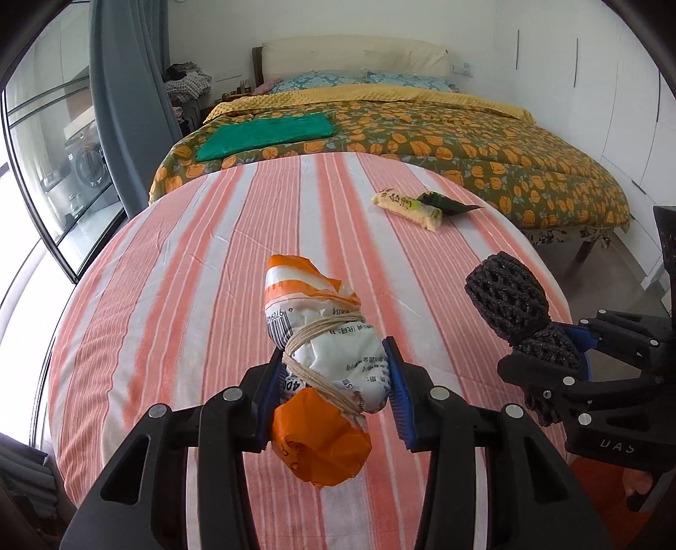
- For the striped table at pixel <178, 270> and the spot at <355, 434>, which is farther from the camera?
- the striped table at pixel <178, 270>
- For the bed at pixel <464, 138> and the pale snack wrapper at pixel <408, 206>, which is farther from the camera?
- the bed
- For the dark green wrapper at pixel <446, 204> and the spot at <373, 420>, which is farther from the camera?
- the dark green wrapper at pixel <446, 204>
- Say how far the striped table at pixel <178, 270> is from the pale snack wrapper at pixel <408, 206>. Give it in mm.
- approximately 285mm
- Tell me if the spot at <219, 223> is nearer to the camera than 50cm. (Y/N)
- Y
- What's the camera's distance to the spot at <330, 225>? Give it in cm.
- approximately 30.3cm
